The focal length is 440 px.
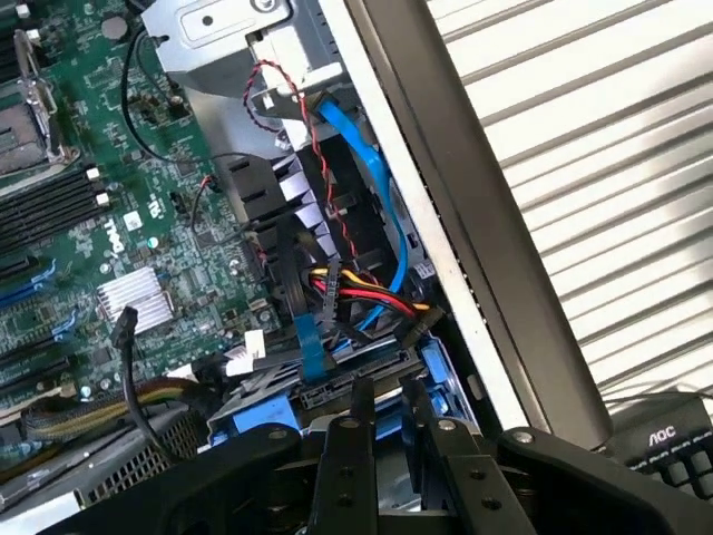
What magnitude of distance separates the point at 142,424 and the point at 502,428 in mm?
198

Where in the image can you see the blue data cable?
[373,161]

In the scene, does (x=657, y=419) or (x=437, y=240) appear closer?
(x=437, y=240)

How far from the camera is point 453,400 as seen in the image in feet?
0.73

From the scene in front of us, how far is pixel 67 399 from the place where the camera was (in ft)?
0.94

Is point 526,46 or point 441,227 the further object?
point 526,46

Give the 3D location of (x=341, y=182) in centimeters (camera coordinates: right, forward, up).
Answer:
(-0.9, 26.0, 5.3)

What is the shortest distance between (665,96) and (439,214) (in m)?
0.32

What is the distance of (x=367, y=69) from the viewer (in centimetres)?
19.5

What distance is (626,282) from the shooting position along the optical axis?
0.37 meters

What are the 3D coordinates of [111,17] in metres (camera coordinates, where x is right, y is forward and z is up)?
(-0.195, 0.346, 0.203)

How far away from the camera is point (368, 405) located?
12.5 centimetres

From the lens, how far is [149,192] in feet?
1.13

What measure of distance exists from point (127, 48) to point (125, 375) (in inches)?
10.30

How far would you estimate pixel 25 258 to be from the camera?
1.089 ft

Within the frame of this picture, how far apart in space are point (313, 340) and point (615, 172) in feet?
1.10

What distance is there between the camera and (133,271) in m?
0.34

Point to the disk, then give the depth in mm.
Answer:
[368, 366], 208 mm
